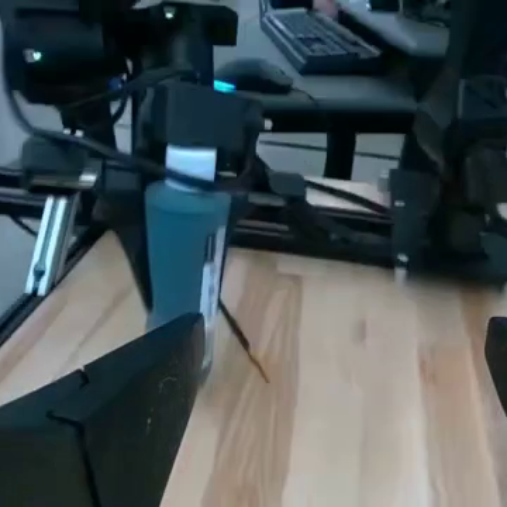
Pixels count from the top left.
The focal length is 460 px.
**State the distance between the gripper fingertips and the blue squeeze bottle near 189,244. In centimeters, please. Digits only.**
16.7

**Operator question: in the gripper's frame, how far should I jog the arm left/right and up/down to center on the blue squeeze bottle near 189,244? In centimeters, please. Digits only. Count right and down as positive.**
-7.5, 2.8

